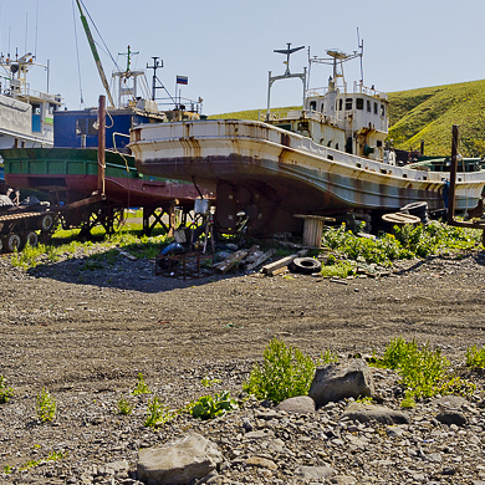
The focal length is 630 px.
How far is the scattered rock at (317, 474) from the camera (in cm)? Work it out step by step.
Endpoints: (295, 473), (334, 473)
Physical size ≈ 26.0 cm
Apparent size = 334 - 295 = 39 px
Distance = focal length · physical size / apparent size = 630 · 26.0 / 39 = 420.0 cm
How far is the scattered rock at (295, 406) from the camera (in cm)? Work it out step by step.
Endpoints: (275, 407), (315, 404)
Physical size ≈ 34.3 cm
Apparent size = √((315 - 275)² + (407 - 404)²) = 40 px
Distance = focal length · physical size / apparent size = 630 · 34.3 / 40 = 540.2 cm
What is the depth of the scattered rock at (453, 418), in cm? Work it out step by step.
Endpoints: (436, 415), (467, 420)
Physical size ≈ 26.3 cm
Apparent size = √((467 - 436)² + (420 - 415)²) = 31 px
Distance = focal length · physical size / apparent size = 630 · 26.3 / 31 = 534.5 cm
